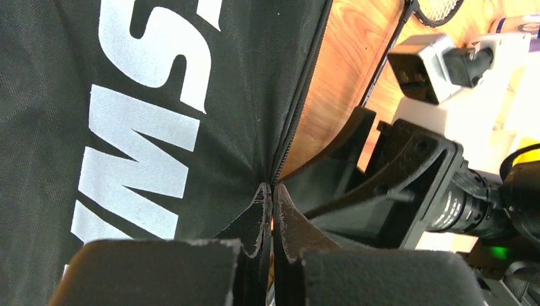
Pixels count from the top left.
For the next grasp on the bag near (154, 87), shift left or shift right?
left

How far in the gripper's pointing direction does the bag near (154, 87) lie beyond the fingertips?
5.7 cm

